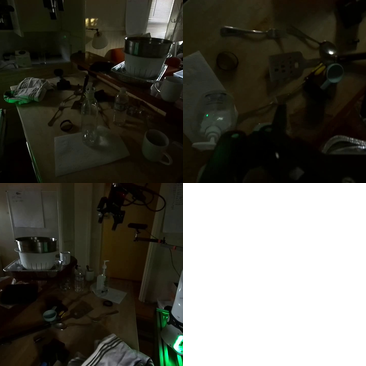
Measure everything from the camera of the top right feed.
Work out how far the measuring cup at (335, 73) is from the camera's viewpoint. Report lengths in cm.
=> Roughly 66.2 cm.
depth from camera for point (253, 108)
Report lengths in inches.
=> Roughly 26.1 in.
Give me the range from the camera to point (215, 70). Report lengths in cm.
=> Roughly 60.3 cm.
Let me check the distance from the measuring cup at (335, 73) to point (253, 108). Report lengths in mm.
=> Roughly 319 mm.
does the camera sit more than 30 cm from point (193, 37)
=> Yes.
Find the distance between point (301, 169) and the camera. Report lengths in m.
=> Roughly 0.081 m.
